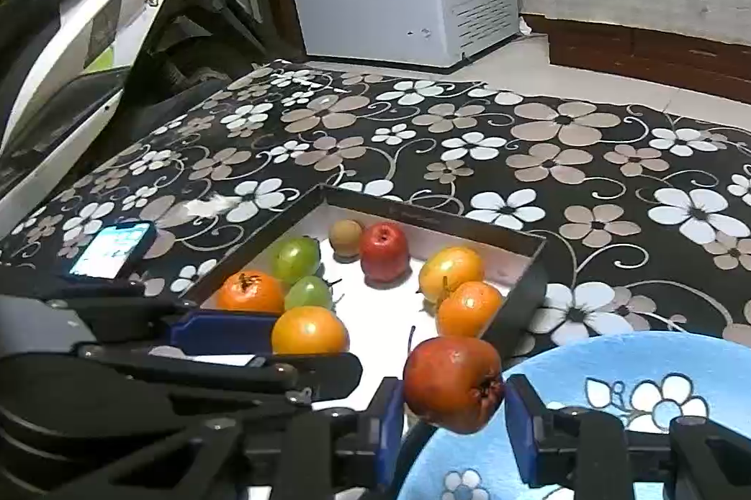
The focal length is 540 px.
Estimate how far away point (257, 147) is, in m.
0.540
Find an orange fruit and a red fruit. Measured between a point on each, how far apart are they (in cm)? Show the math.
Orange fruit: at (468, 311), depth: about 26.5 cm
Red fruit: at (451, 379), depth: about 13.6 cm
Difference in the image plane: about 1.0 cm
Depth difference = 26.5 - 13.6 = 12.9 cm
Total distance = sqrt(difference in the image plane^2 + depth difference^2) = sqrt(1.0^2 + 12.9^2) = 12.9 cm
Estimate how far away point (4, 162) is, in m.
0.835
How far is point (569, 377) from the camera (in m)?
0.239
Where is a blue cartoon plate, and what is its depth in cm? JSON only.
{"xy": [464, 486], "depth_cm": 21.1}
